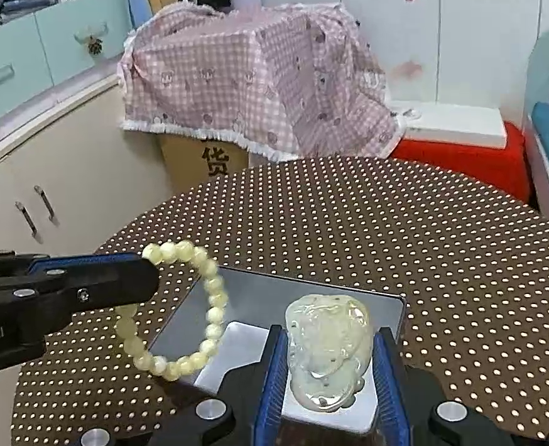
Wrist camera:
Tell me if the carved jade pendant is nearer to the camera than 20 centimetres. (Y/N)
Y.
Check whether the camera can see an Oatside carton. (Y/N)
N.
